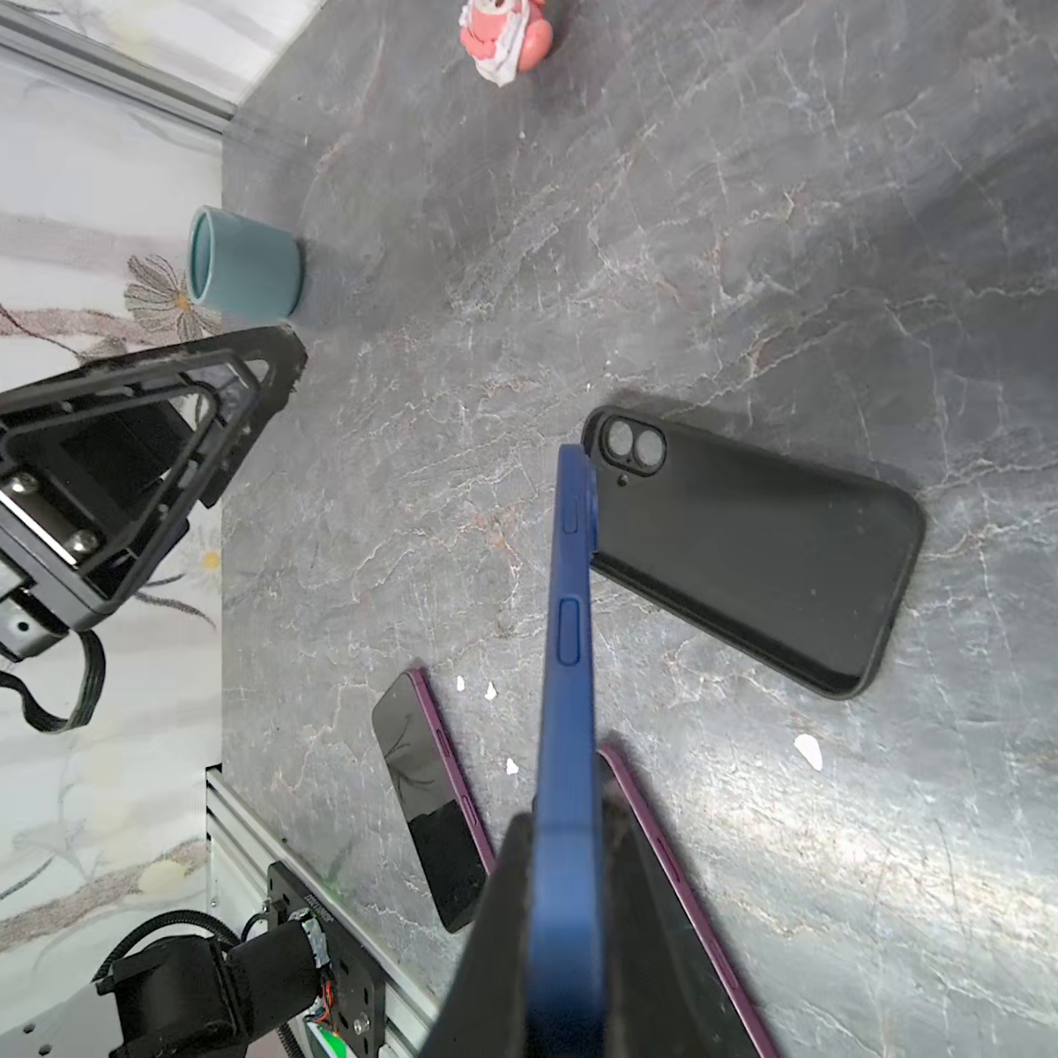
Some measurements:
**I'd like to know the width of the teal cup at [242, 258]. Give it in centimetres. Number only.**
10.2

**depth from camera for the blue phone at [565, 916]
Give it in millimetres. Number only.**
64

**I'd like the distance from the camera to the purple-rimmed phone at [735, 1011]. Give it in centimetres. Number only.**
24.3

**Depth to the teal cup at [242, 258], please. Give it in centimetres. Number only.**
49.4

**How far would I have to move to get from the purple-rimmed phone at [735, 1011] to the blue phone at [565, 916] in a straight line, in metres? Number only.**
0.244

